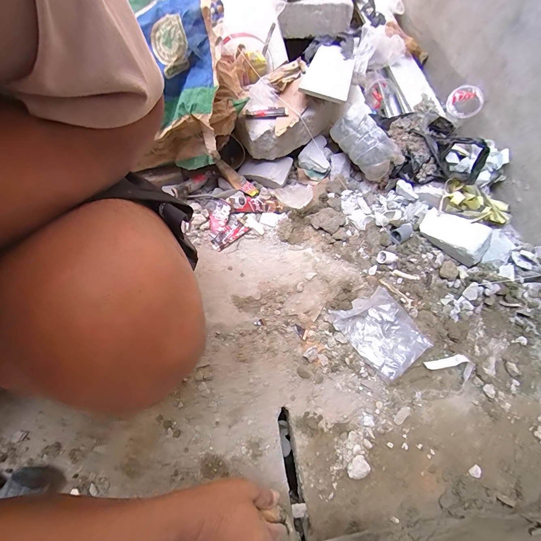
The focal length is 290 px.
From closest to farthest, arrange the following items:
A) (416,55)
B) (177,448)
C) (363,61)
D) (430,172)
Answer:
(177,448) → (430,172) → (363,61) → (416,55)

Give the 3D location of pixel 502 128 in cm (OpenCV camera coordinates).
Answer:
(51.7, -31.6, 64.1)

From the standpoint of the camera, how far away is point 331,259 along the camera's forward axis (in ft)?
2.023

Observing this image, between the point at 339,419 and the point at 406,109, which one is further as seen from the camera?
the point at 406,109

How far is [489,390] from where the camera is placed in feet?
1.731

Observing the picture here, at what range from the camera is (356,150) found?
625 mm

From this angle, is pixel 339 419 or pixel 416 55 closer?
pixel 339 419

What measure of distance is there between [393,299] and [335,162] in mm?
346

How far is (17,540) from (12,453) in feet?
1.190

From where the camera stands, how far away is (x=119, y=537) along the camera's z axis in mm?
262

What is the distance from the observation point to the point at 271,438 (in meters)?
0.501

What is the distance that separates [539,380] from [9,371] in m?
0.762

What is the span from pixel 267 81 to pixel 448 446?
2.586ft

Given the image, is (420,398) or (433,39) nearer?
(420,398)

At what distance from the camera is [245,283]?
59.1cm

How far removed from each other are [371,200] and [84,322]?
0.647 metres

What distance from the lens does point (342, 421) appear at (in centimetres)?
51.4

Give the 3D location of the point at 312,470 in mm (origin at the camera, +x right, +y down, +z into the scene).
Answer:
(69, 334, 479)

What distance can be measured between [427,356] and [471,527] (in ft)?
0.826

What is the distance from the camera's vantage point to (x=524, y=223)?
1.943ft

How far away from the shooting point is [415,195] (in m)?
0.639

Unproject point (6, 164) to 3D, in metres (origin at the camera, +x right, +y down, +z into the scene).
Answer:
(-0.148, -0.059, 0.161)

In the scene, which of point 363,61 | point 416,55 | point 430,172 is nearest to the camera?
point 430,172
